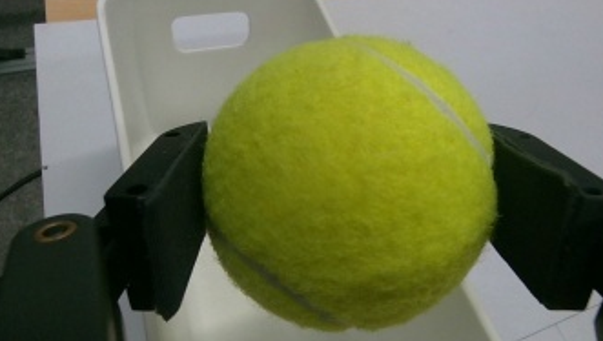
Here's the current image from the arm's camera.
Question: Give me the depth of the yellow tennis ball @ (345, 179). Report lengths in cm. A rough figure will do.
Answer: 8

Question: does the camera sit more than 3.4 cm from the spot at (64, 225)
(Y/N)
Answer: Y

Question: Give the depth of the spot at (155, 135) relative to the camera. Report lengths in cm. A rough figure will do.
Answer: 24

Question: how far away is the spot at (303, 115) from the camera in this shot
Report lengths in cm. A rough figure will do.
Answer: 8

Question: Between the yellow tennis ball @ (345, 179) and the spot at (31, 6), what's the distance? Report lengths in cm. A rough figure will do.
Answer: 162

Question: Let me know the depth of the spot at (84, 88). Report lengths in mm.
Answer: 273

